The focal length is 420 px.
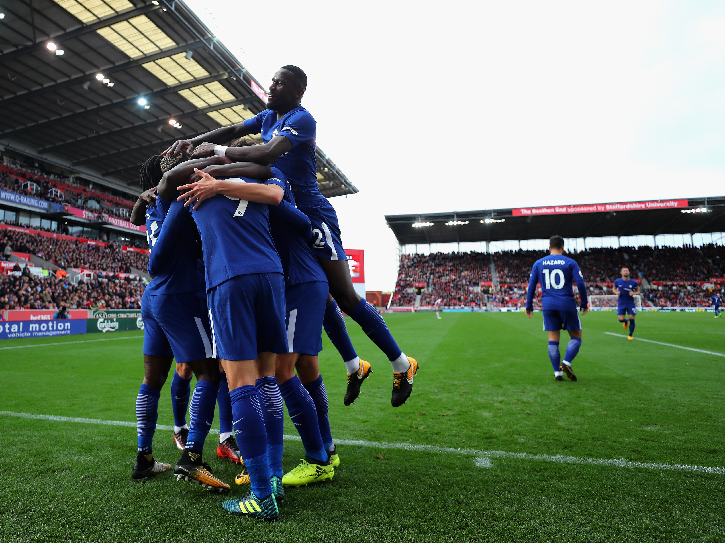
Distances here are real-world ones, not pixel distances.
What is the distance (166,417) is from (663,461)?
12.7 ft

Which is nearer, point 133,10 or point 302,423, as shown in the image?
point 302,423

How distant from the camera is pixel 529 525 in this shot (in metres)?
1.79

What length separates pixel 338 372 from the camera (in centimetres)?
653

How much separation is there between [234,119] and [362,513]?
25848 millimetres

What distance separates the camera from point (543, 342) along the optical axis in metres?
10.8

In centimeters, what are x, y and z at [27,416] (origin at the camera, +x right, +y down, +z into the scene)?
(-305, 132, 368)

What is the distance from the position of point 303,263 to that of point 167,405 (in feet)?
9.46

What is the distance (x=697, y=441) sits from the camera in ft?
9.57

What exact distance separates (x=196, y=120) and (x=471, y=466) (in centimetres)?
2608

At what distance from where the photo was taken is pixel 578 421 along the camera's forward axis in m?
3.51

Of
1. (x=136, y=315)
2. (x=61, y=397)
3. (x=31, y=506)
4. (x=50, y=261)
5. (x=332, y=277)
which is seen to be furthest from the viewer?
(x=50, y=261)

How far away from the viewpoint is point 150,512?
1.94 m

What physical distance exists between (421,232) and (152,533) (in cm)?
4710

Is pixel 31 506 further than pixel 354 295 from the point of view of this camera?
No

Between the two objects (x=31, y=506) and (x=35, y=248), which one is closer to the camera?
(x=31, y=506)

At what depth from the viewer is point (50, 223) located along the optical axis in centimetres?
3087

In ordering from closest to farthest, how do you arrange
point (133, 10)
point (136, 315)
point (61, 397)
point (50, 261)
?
point (61, 397) → point (133, 10) → point (136, 315) → point (50, 261)

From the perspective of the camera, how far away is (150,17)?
15.6 meters

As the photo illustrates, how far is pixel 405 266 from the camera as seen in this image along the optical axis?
52.5m

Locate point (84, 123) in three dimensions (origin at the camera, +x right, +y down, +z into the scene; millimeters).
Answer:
(-16532, -8816, 24178)

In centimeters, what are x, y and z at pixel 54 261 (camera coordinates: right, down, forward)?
(-1961, -64, 2574)

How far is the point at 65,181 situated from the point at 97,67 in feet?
54.5
